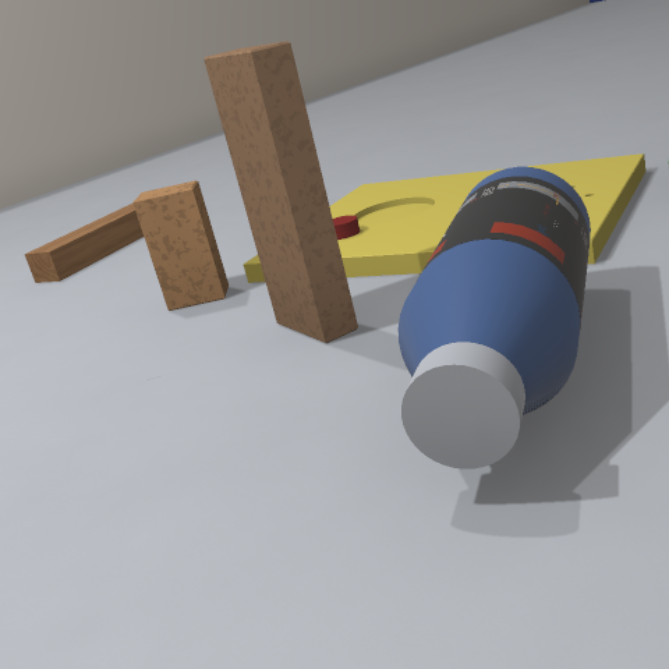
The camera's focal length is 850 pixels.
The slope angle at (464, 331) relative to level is 25 deg.
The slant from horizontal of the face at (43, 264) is 90 deg.
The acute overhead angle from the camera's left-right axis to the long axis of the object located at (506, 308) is 72 deg.
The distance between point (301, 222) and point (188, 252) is 11.4cm.
